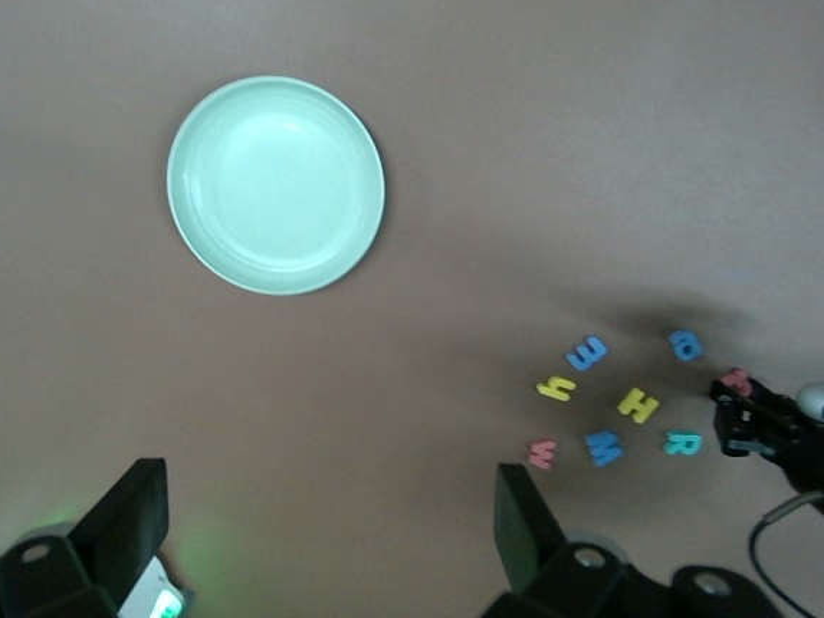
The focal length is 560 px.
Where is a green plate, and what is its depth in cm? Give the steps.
Location: (278, 186)
Edges: (276, 76), (276, 295)
Size in the image = 295 − 76 = 219 px
Physical size ≈ 20.0 cm
Distance = focal length × physical size ÷ size in the image = 560 × 20.0 ÷ 219 = 51.1 cm
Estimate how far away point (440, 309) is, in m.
0.571
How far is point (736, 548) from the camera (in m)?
0.659
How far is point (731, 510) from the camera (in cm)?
64.4
